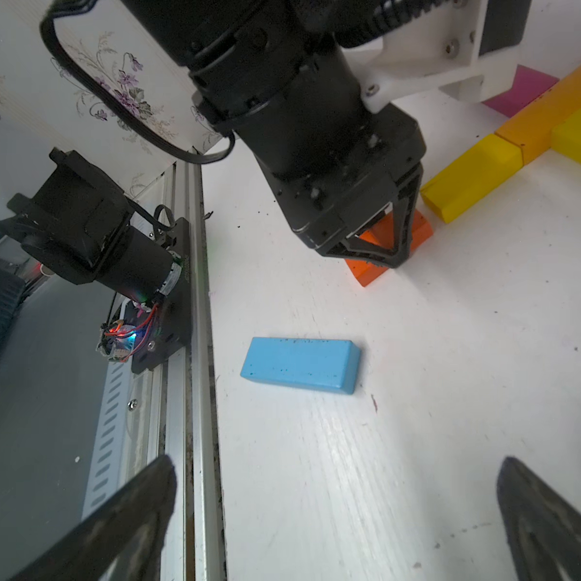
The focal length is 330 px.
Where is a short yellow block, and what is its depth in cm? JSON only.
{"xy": [472, 175], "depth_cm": 21.7}
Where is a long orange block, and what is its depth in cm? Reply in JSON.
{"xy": [580, 96], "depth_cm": 20.3}
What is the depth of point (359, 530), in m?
0.16
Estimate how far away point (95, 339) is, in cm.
41.0
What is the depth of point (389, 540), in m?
0.15
